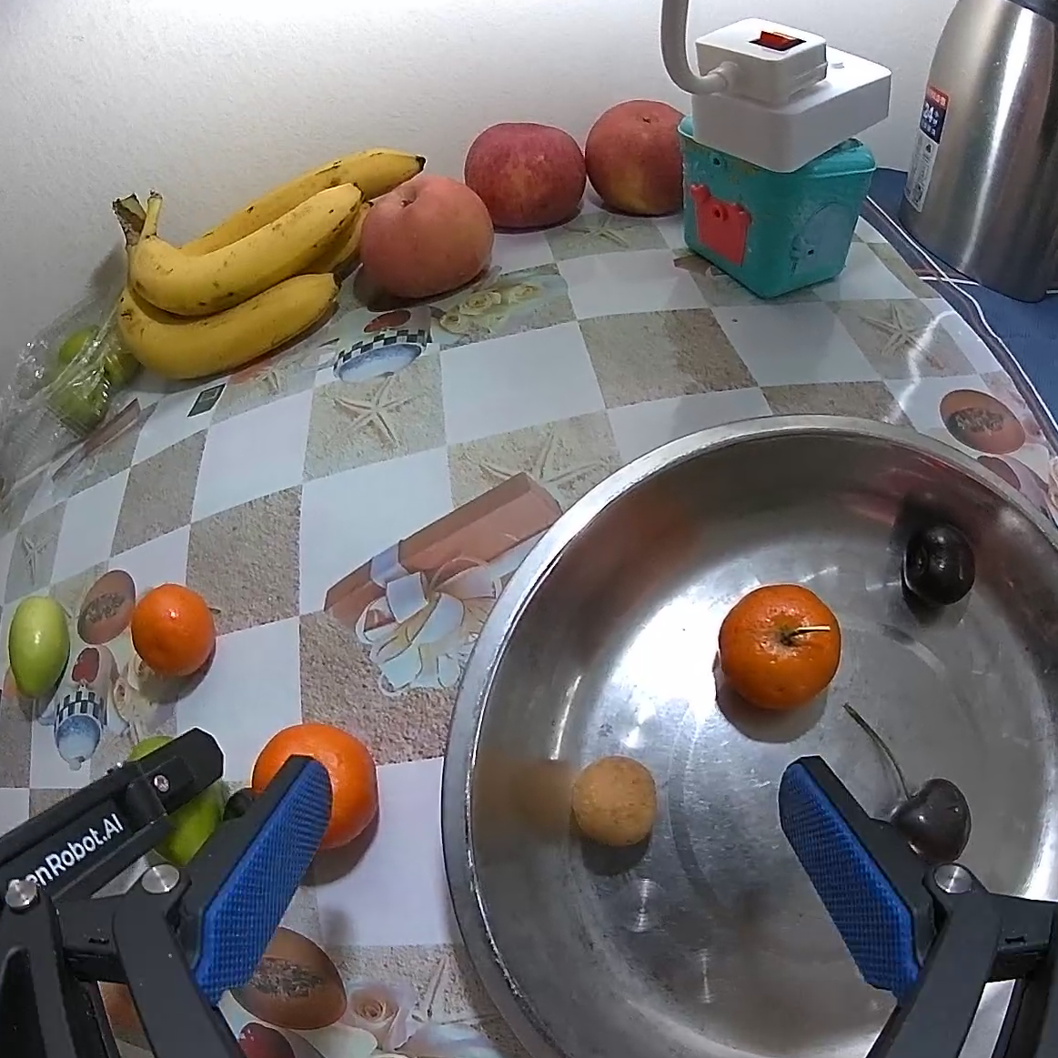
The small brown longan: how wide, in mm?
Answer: about 23 mm
